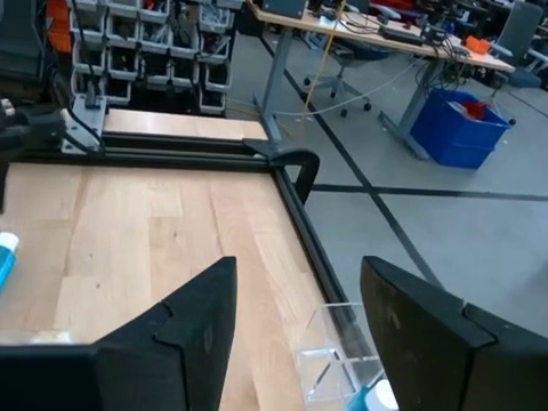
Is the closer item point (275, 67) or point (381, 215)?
point (381, 215)

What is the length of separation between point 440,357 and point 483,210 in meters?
2.76

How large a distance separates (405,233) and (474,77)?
1.56 meters

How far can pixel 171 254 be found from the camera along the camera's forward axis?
458mm

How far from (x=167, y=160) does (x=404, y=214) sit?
1.90 metres

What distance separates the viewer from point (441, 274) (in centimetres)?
187.0

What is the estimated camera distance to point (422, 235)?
6.853 feet

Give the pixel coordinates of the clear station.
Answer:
[336, 356]

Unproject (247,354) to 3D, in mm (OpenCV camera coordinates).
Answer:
(-28, 155, 380)

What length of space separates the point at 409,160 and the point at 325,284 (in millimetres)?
2548

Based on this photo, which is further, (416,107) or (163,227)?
(416,107)

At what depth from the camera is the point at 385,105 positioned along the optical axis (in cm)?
344.2

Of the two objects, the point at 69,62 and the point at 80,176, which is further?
the point at 69,62

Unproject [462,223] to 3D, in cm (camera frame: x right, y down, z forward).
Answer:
(116.4, 11.0, 229.8)

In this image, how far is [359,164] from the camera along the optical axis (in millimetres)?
2545

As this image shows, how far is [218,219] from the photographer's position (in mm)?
527

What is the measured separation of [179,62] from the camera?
81.19 inches

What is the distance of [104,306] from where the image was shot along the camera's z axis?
0.38 meters
